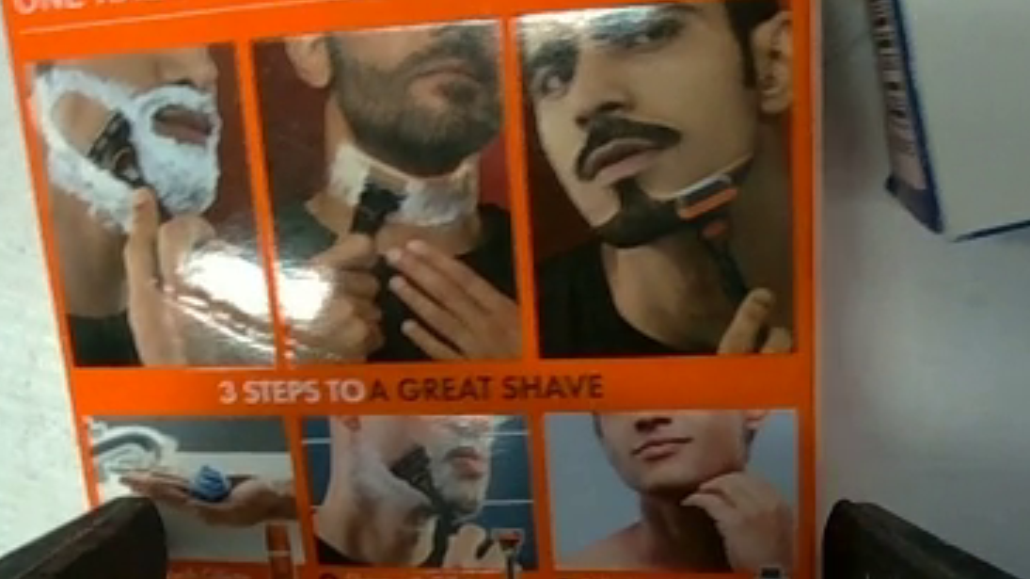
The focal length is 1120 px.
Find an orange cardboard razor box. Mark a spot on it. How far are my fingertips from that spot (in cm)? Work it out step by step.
Where the fingertips would meet: pixel (471, 506), depth ≈ 14.9 cm
Orange cardboard razor box: pixel (407, 1), depth ≈ 12.3 cm
Ahead = object depth − fingertip depth = 12.3 − 14.9 = -2.6 cm
Right of the fingertips ≈ -0.7 cm
Down from the fingertips ≈ -5.9 cm
Distance = √(ahead² + right² + down²) = √((-2.6)² + (-0.7)² + (-5.9)²) = 6.5 cm
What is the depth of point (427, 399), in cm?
13.5
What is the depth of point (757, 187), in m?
0.120
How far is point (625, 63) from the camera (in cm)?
12.0
